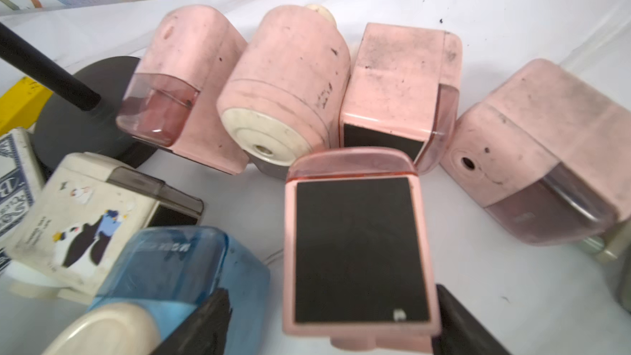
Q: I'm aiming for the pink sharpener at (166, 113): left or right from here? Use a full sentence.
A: Measured against the claw, the pink sharpener at (166, 113) lies left.
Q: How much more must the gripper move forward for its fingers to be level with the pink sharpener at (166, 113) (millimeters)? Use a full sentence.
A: The forward distance from the fingertips along the gripper's pointing direction to the pink sharpener at (166, 113) is 51 millimeters.
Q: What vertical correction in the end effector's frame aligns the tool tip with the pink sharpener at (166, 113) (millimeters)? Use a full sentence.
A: For the arm to point straight at the pink sharpener at (166, 113), its up/down shift in the gripper's own frame is 59 millimeters up.
